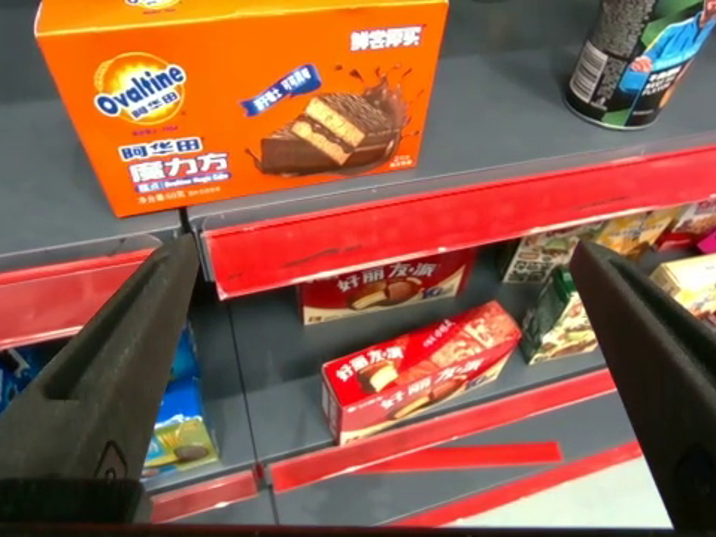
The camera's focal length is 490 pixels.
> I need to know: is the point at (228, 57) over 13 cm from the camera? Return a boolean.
True
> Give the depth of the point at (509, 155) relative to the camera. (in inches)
The point at (509, 155) sits about 12.6 in away.
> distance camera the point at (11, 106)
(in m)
It's roughly 0.325 m from the lens.
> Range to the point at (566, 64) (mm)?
It's about 398 mm away.
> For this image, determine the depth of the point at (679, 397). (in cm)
About 8.3 cm from the camera.
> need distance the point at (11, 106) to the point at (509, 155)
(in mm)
About 336 mm apart.
